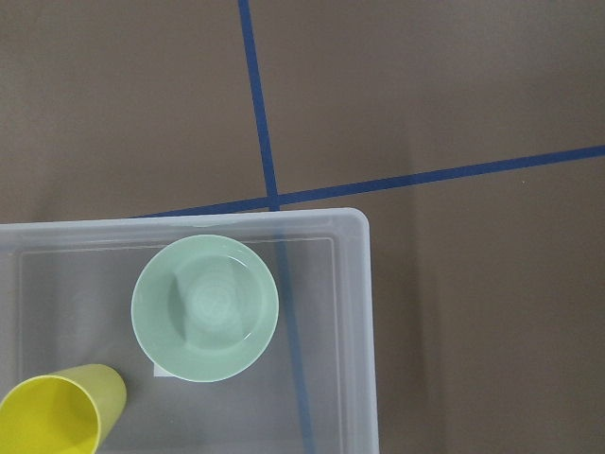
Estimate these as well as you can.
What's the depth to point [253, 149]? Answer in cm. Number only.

41.8

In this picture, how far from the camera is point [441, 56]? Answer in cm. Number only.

43.0

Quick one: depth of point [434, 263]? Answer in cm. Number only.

41.5

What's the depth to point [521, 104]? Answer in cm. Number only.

42.9

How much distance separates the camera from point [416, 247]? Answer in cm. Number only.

41.6

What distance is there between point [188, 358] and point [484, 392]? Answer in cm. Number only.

27.2

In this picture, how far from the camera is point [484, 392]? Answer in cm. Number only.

40.7

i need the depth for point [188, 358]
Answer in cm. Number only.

38.1

